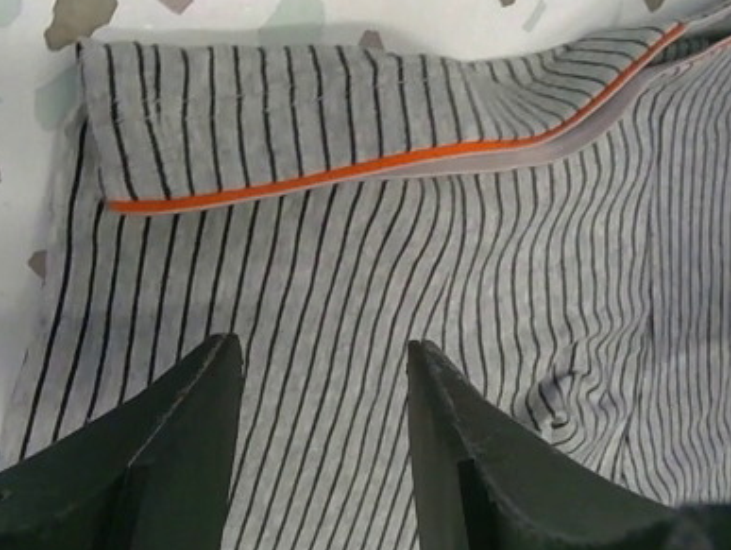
Prompt: Estimate how far from the lens the surface at (595, 16) is. Give it in cm. Just the number.
Response: 22.4

Prompt: Pick the nearer of the surface at (233, 171) and the surface at (357, 473).
Response: surface at (233, 171)

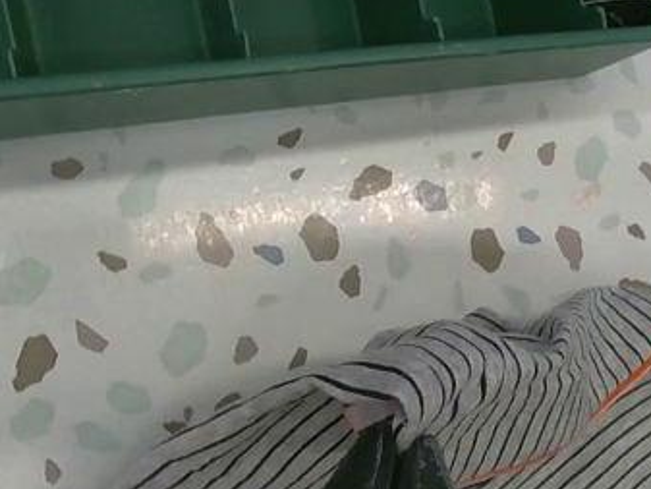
Prompt: Estimate how far from the lens the surface at (6, 113) is. Give it in cm. Just the number.
Response: 22.3

Prompt: Pick the nearer of the surface at (429, 476) and the surface at (420, 82).
Response: surface at (429, 476)

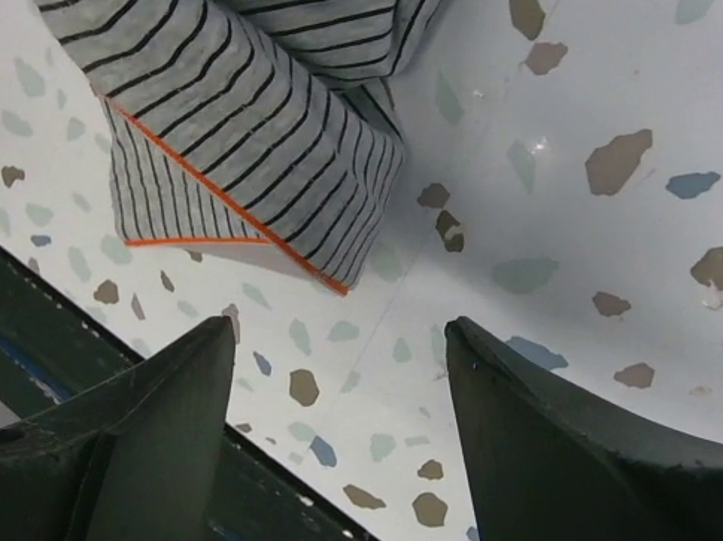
Prompt: Estimate how far from the lens the surface at (148, 233) is. Give it in cm. Just the number.
Response: 24.1

Prompt: Pick the nearer of the surface at (465, 96) and the surface at (677, 21).
Response: surface at (677, 21)

